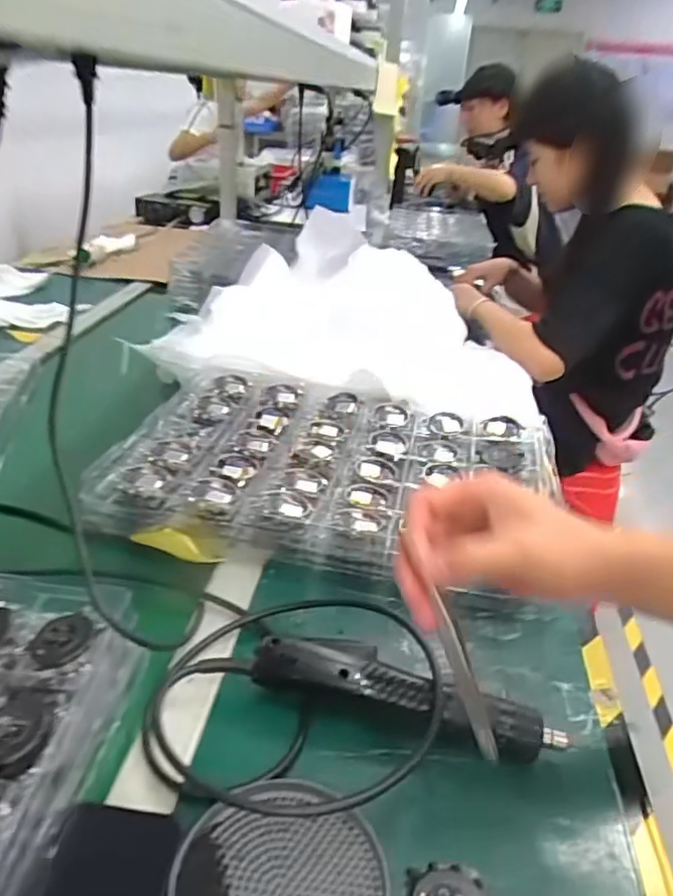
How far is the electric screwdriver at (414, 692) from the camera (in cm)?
43.9
